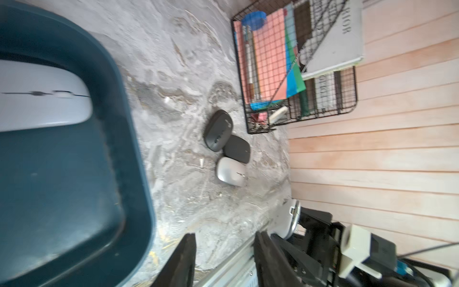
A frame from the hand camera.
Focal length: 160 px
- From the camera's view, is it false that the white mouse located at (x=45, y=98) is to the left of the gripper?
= no
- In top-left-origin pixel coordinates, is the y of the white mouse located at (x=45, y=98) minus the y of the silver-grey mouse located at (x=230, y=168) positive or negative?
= negative
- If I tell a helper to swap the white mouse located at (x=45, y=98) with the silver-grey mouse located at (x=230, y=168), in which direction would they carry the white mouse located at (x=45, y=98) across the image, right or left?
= right
